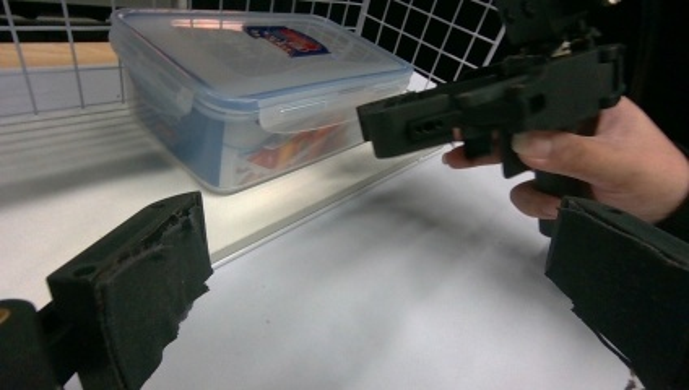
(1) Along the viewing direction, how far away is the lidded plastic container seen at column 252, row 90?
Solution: around 193 mm
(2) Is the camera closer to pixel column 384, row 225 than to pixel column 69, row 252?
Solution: no
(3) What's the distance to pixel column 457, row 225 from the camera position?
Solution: around 285 mm
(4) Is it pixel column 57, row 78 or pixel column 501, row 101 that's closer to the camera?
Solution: pixel column 501, row 101
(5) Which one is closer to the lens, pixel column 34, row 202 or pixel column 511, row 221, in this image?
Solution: pixel column 34, row 202
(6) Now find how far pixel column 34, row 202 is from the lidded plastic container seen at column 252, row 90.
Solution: around 125 mm
